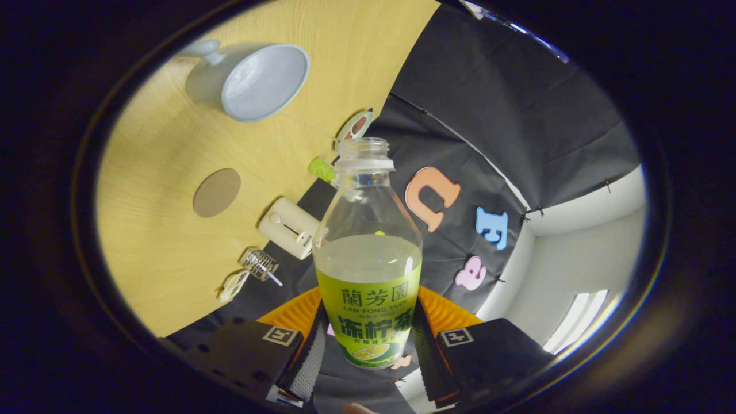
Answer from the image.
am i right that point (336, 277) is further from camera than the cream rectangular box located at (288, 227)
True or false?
False.
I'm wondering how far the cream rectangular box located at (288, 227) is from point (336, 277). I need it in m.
0.429
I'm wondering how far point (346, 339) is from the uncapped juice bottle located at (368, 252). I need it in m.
0.080
